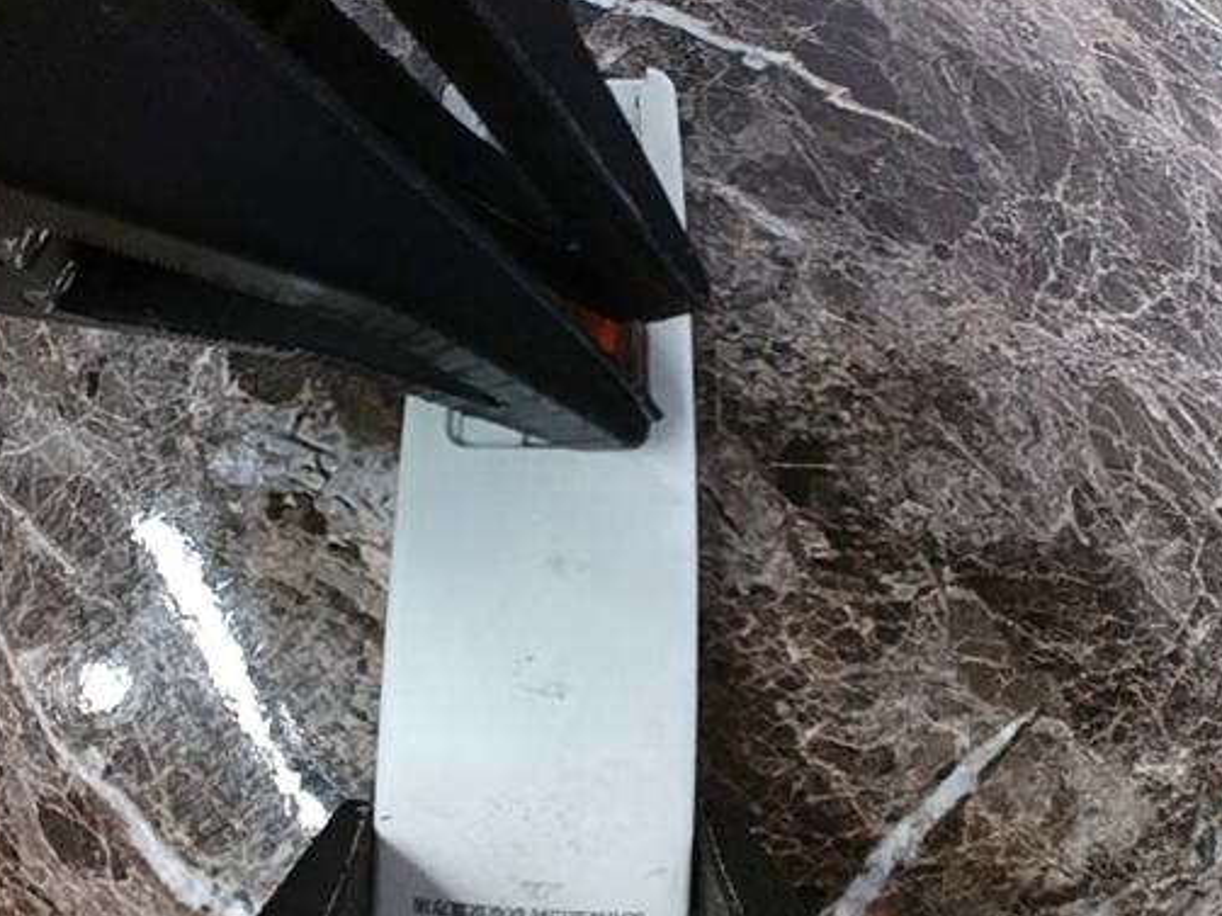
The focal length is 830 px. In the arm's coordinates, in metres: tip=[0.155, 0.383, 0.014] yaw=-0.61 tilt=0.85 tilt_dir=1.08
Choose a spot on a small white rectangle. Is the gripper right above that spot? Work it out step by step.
Small white rectangle: at (538, 717)
Going straight down, the gripper lands at: (531, 837)
Error right in the image: about 0.003 m
Error up in the image: about 0.014 m
Image right, in the arm's axes = (cos(yaw), sin(yaw)) = (cos(-0.61), sin(-0.61)) = (0.820, -0.573)
Image up, in the arm's axes = (-sin(yaw), cos(yaw)) = (0.573, 0.820)
Move = error right * image right + error up * image up = 0.003 * (0.820, -0.573) + 0.014 * (0.573, 0.820) = (0.010, 0.010) m
New position = tip + move = (0.155, 0.383) + (0.010, 0.010) = (0.165, 0.393) m
Distance to move = sqrt(0.010^2 + 0.010^2) = 0.014 m
Lined up (within 0.02 m)? 0.014 < 0.02, so yes
